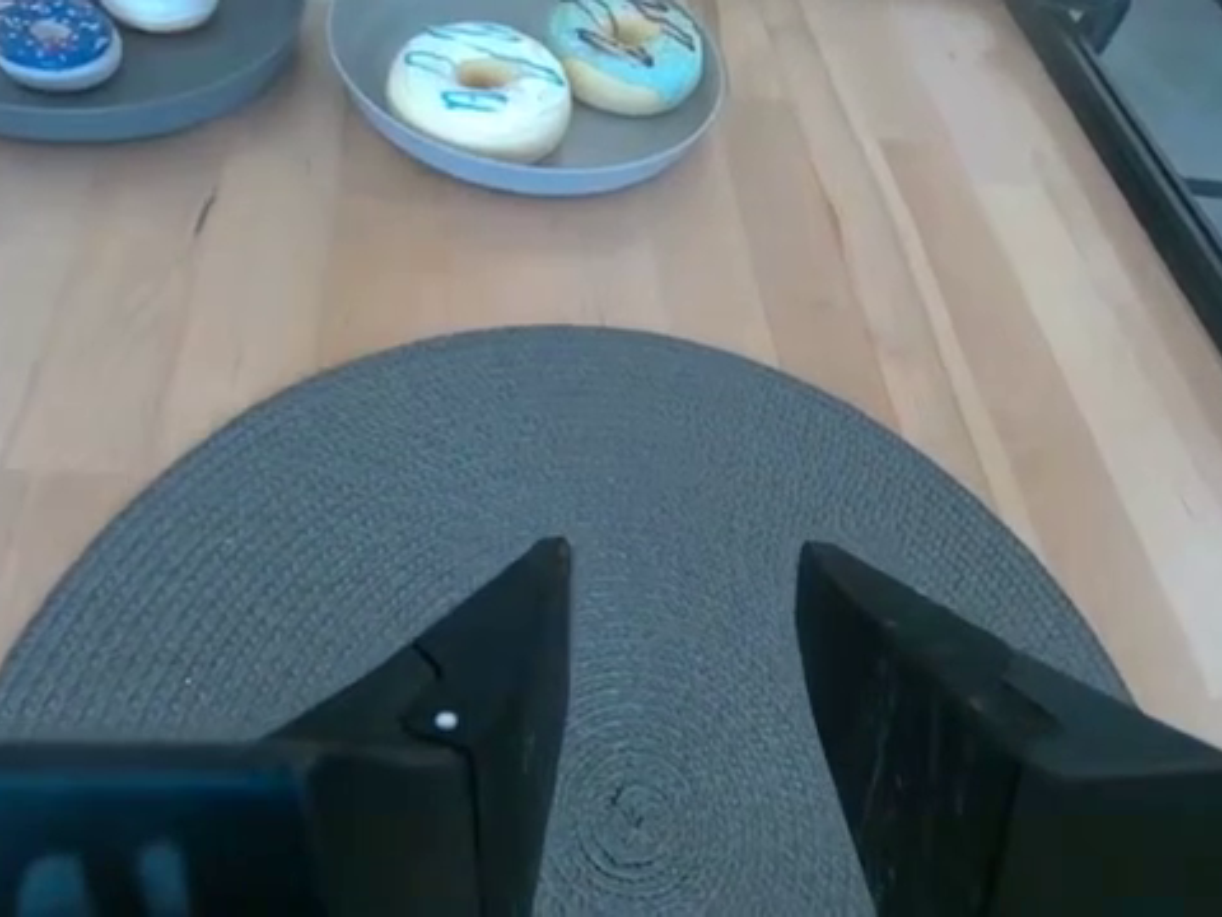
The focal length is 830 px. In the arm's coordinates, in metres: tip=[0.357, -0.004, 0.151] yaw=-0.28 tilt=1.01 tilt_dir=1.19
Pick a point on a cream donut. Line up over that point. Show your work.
Cream donut: pixel (479, 92)
Going straight down, the gripper lands at: (559, 841)
Gap right in the image: about -0.052 m
Gap up in the image: about 0.291 m
Image right, in the arm's axes = (cos(yaw), sin(yaw)) = (cos(-0.28), sin(-0.28)) = (0.961, -0.276)
Image up, in the arm's axes = (-sin(yaw), cos(yaw)) = (0.276, 0.961)
Move = gap right * image right + gap up * image up = -0.052 * (0.961, -0.276) + 0.291 * (0.276, 0.961) = (0.030, 0.294) m
New position = tip + move = (0.357, -0.004) + (0.030, 0.294) = (0.387, 0.290) m
Distance to move = sqrt(0.030^2 + 0.294^2) = 0.296 m
Lined up before moving (within 0.02 m)? 0.296 >= 0.02, so no
